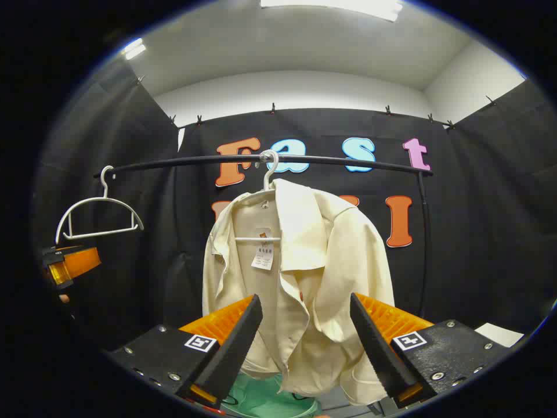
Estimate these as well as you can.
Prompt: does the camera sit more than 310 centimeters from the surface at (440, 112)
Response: no

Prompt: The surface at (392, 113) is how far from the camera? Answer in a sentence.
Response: The surface at (392, 113) lies at roughly 100.8 centimeters from the camera.

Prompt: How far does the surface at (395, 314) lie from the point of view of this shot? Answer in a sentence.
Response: Looking through the camera, the surface at (395, 314) is about 8.2 centimeters away.

